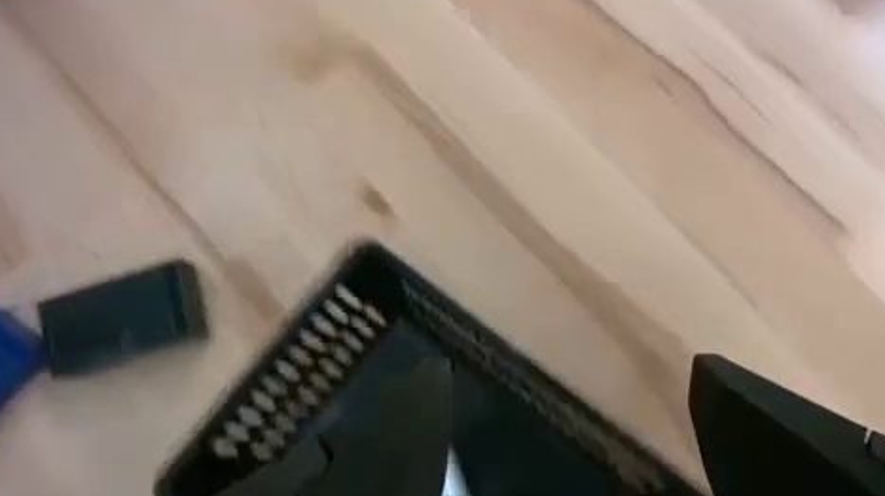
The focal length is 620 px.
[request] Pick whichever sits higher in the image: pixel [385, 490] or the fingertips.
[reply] The fingertips.
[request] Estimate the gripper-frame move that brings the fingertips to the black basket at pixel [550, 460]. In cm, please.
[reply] Left by 0.2 centimeters; down by 9.8 centimeters; forward by 11.5 centimeters.
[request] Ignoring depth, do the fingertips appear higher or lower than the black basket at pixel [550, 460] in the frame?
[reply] Higher.
